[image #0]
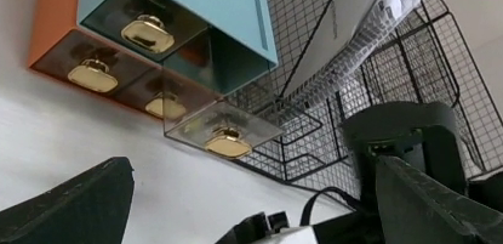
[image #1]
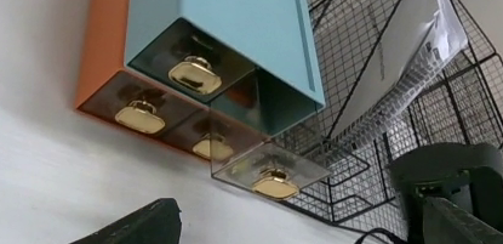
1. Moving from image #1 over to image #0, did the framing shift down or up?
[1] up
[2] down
2
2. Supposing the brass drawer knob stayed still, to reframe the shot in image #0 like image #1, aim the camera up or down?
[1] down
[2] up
2
